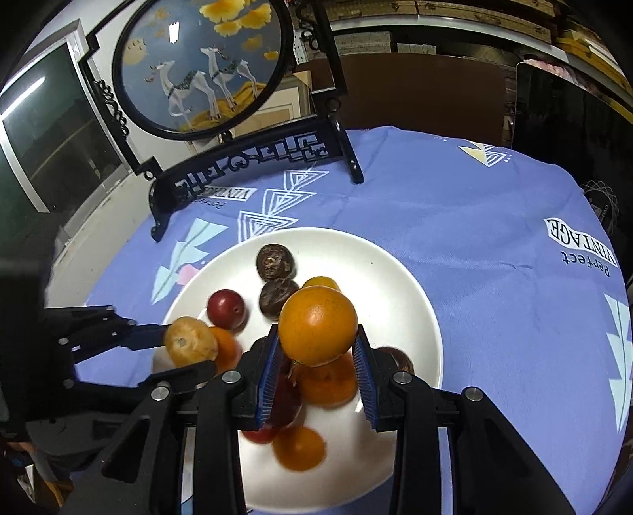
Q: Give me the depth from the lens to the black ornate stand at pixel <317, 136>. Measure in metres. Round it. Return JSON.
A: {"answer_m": 0.36}
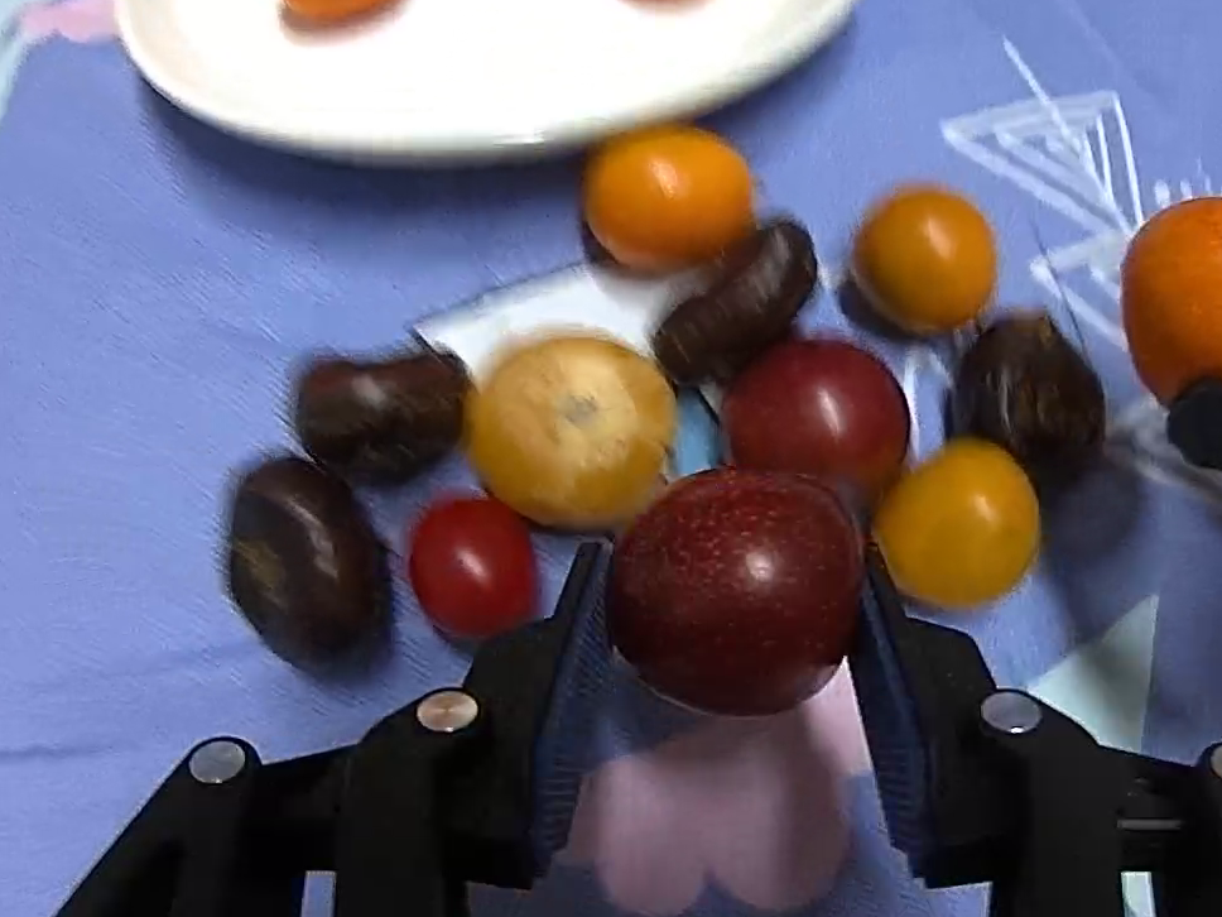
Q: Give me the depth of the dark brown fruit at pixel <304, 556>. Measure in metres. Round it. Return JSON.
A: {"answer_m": 0.13}
